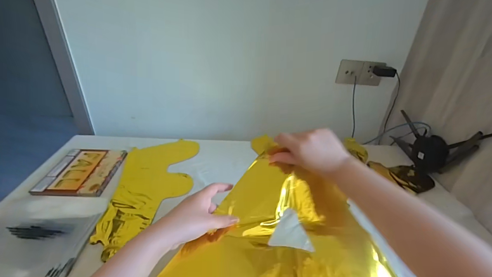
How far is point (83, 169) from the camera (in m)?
0.683
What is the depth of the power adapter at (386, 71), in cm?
90.2
